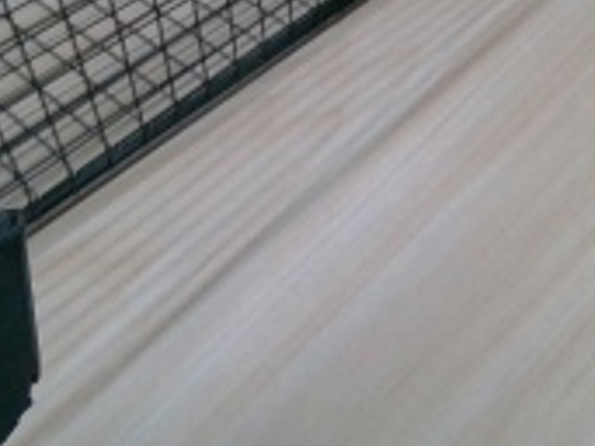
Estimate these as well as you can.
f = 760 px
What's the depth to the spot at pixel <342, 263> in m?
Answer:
0.216
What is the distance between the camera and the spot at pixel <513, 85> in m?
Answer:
0.257
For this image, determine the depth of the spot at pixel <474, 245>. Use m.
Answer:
0.217
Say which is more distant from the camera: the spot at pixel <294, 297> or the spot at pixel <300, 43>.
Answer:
spot at pixel <300, 43>
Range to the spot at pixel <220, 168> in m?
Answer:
0.238
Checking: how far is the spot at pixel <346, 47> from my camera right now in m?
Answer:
0.271
